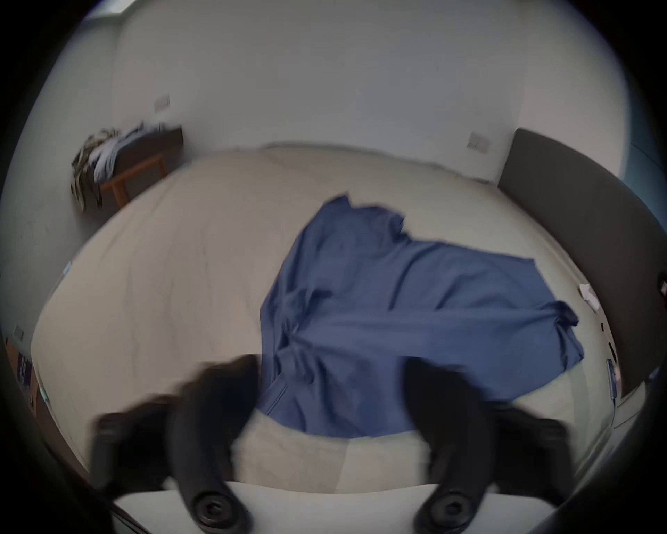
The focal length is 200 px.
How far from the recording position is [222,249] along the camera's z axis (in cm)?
33.3

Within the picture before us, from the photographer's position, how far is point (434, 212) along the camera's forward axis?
0.509 m

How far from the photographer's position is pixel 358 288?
0.284 metres

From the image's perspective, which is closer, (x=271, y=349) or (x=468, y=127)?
(x=271, y=349)

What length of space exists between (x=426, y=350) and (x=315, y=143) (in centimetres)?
119.5

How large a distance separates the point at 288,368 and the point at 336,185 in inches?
20.43

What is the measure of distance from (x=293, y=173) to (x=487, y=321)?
2.254 ft

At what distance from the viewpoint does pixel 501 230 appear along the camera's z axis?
50.6cm

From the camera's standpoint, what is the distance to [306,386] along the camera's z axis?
18.0 cm

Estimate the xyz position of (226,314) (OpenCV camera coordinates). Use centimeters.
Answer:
(-14.8, 6.4, 24.2)

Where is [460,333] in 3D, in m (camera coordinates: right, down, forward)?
(0.179, 0.092, 0.233)

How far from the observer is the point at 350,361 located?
7.76 inches

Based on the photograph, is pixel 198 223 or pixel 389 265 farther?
pixel 198 223

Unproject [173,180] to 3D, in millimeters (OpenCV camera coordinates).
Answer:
(-702, -382, 622)

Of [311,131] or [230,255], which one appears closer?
[230,255]

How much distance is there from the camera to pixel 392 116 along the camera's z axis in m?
0.878

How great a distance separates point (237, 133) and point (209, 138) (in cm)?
22.4

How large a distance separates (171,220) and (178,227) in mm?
62

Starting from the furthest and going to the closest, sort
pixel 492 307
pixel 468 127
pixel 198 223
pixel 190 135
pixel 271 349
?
1. pixel 190 135
2. pixel 468 127
3. pixel 198 223
4. pixel 492 307
5. pixel 271 349

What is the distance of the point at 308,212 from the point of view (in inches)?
17.23

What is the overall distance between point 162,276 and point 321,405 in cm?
34.3

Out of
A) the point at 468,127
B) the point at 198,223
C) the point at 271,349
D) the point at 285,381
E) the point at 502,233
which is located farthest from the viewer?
the point at 468,127

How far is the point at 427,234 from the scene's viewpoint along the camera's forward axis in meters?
0.419
